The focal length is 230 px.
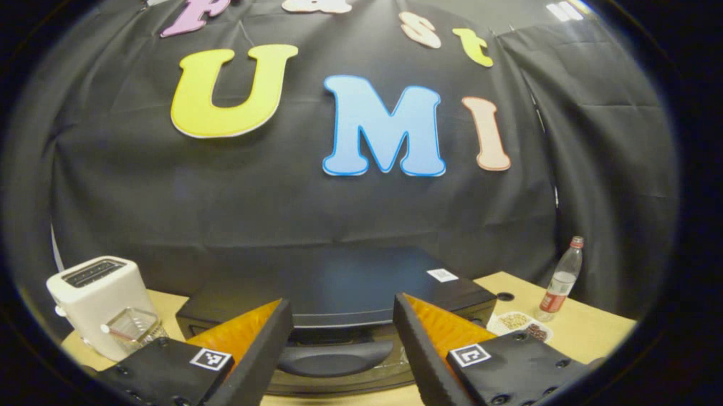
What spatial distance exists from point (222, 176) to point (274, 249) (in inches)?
9.16

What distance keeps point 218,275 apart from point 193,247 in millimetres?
264

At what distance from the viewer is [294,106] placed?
508mm

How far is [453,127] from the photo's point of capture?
2.167 feet

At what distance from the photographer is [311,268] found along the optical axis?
1.073ft

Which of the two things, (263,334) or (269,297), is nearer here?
(263,334)

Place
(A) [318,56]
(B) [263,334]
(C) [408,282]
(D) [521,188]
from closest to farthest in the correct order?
1. (B) [263,334]
2. (C) [408,282]
3. (A) [318,56]
4. (D) [521,188]

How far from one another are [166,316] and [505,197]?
1080 millimetres

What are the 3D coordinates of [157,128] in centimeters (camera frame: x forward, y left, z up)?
(38.1, 51.3, 21.5)

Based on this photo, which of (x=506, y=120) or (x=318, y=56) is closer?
(x=318, y=56)

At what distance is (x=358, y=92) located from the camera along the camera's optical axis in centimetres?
56.1

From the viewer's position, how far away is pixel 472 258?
0.660 m

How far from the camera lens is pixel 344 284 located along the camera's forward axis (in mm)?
273

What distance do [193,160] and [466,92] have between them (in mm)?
903

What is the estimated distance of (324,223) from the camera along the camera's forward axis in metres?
0.540

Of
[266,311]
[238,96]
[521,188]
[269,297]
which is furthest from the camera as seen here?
[521,188]

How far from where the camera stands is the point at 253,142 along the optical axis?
479 millimetres

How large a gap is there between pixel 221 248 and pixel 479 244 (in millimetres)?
742

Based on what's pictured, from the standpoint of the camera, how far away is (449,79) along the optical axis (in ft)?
2.196

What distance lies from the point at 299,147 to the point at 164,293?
59.9 cm

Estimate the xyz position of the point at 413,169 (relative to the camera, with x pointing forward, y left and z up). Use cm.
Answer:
(60.7, -14.4, 10.3)

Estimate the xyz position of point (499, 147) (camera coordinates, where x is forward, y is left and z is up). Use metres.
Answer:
(0.715, -0.518, 0.222)

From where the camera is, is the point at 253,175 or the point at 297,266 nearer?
the point at 297,266
